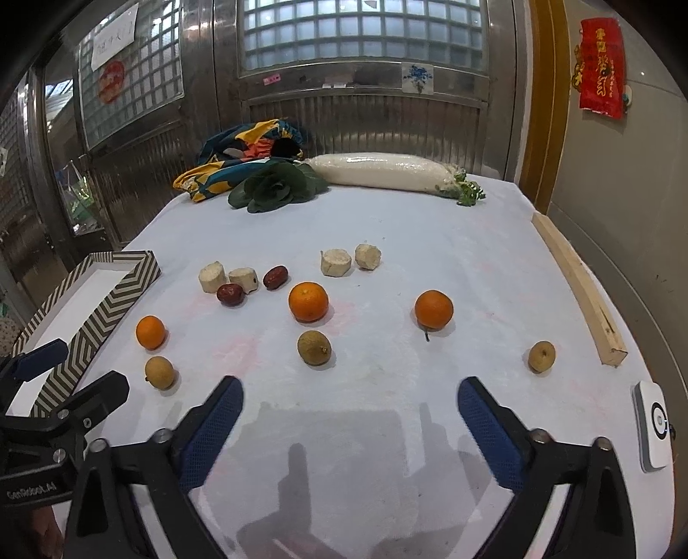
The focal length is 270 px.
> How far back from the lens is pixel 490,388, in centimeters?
About 17 cm.
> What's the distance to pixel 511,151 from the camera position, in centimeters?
Its depth is about 52 cm.
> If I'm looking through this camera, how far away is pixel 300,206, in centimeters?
41 cm from the camera.
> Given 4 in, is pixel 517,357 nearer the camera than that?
no
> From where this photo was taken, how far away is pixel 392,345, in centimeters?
It's about 21 cm away.
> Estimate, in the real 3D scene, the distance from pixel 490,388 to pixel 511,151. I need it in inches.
That's roughly 26 in.
